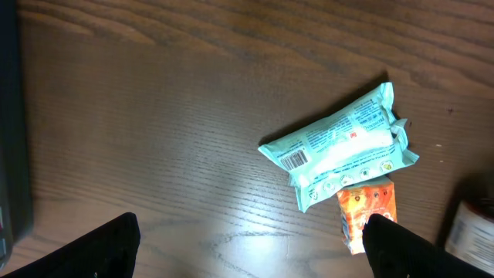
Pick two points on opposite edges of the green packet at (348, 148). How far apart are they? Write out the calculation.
Actual size ≈ 12.1 cm
Opposite edges: (290, 179), (405, 119)
Apparent size = √((405 − 290)² + (179 − 119)²) = 130 px
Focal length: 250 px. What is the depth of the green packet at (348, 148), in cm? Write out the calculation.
Distance = focal length × actual size ÷ apparent size = 250 × 12.1 ÷ 130 = 23.3 cm
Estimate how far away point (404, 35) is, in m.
0.223
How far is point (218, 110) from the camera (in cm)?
25.0
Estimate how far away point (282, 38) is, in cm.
22.9
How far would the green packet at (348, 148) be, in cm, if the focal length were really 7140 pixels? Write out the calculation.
Distance = focal length × actual size ÷ apparent size = 7140 × 12.1 ÷ 130 = 664.6 cm
